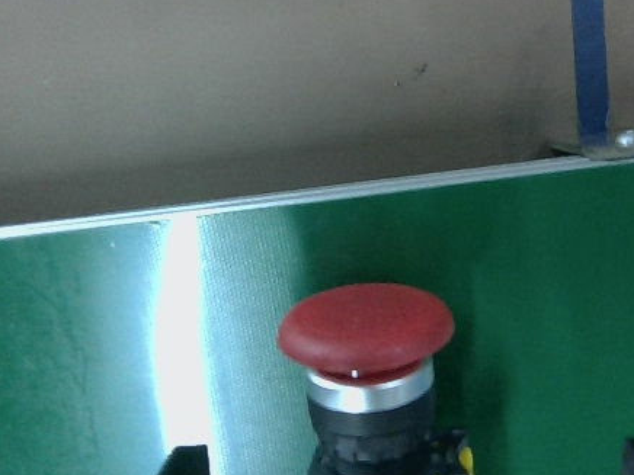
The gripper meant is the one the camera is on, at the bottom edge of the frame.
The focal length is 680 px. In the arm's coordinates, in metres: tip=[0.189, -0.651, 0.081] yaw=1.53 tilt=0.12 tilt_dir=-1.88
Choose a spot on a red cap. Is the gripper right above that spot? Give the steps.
Red cap: pixel (356, 330)
Going straight down, the gripper lands at: (411, 456)
Error right in the image ≈ -0.011 m
Error up in the image ≈ 0.033 m
Image right, in the arm's axes = (cos(yaw), sin(yaw)) = (cos(1.53), sin(1.53)) = (0.041, 0.999)
Image up, in the arm's axes = (-sin(yaw), cos(yaw)) = (-0.999, 0.041)
Move = error right × image right + error up × image up = -0.011 × (0.041, 0.999) + 0.033 × (-0.999, 0.041) = (-0.033, -0.010) m
Target = tip + move = (0.189, -0.651) + (-0.033, -0.010) = (0.156, -0.661) m
Distance to move = √((-0.033)² + (-0.010)²) = 0.034 m
Lined up (within 0.02 m)? 0.034 ≥ 0.02, so no
